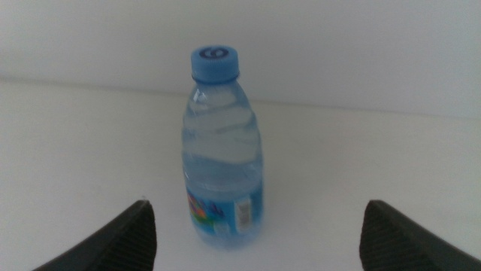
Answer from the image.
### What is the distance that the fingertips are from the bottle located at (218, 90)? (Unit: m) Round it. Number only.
0.12

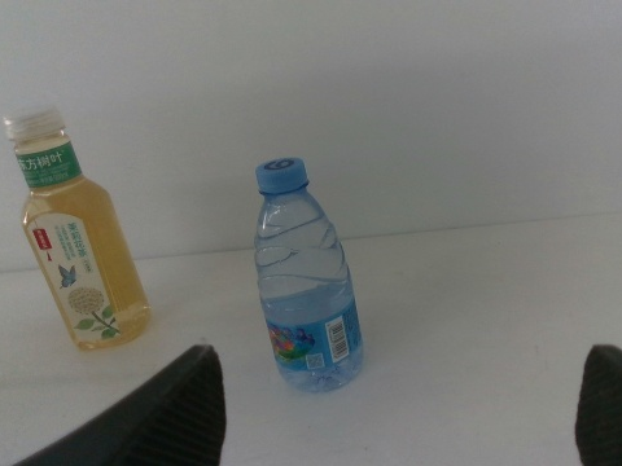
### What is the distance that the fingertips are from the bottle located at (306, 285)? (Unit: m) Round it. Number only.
0.27

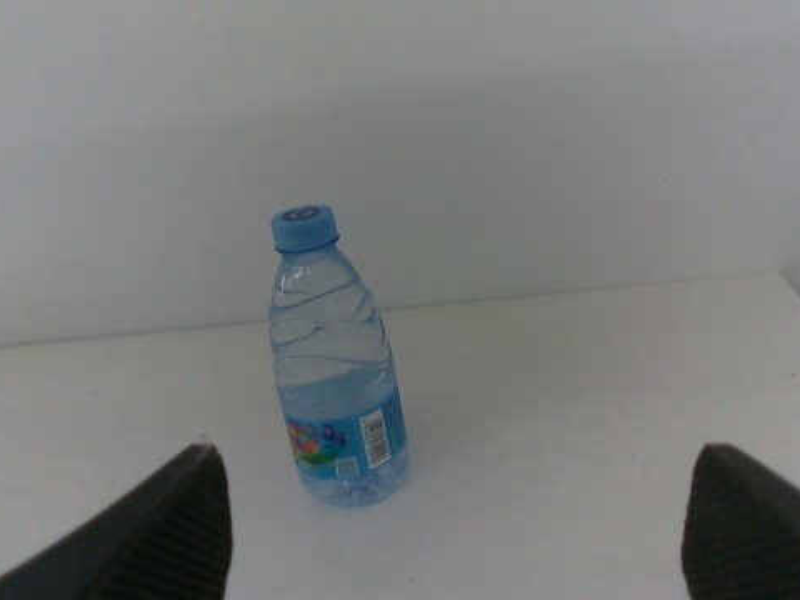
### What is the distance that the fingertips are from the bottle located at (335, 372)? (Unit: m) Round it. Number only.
0.27

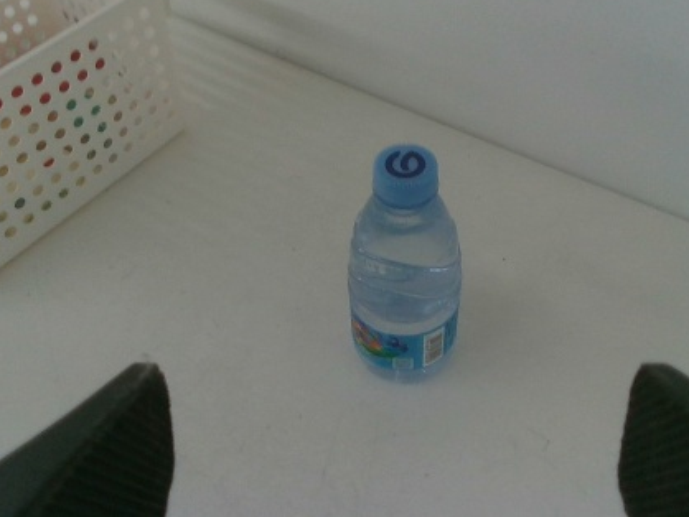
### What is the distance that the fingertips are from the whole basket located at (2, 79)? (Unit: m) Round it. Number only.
0.42

